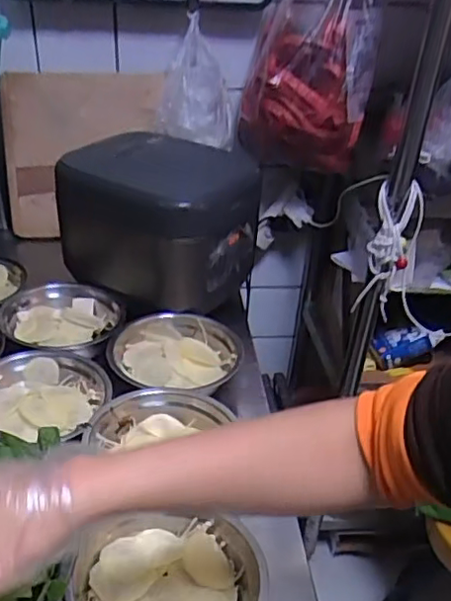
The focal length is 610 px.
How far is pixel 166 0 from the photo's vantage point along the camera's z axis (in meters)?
1.16

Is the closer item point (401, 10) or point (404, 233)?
point (404, 233)

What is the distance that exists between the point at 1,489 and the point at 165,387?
0.44 metres

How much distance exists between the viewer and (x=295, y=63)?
1128 mm

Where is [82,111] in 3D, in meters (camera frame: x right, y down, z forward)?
(-0.278, -0.352, 1.229)

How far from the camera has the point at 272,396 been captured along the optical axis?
1497mm

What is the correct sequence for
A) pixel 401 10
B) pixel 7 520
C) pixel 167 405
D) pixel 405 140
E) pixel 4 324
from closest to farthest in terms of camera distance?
pixel 7 520, pixel 167 405, pixel 4 324, pixel 405 140, pixel 401 10

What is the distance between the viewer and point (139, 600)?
0.54 metres

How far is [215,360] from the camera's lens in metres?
0.89

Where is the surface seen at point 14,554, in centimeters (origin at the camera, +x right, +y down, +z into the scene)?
(-13.0, 15.5, 34.5)

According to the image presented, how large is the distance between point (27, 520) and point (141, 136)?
2.765 ft

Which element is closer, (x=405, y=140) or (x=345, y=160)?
(x=405, y=140)

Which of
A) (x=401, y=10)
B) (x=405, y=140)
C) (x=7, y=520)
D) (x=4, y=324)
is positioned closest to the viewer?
(x=7, y=520)

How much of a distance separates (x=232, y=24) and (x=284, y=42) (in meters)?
0.13

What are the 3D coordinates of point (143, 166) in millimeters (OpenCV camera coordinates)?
(-138, -213, 1050)

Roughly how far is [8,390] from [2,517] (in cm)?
50.1

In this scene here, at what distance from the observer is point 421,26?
3.838ft

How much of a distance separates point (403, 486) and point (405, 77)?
0.98 m

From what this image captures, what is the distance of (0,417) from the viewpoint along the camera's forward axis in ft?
2.47

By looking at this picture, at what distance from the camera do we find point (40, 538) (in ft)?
1.15

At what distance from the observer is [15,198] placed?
1.32 meters

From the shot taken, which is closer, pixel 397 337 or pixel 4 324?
pixel 4 324

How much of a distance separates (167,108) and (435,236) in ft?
1.74
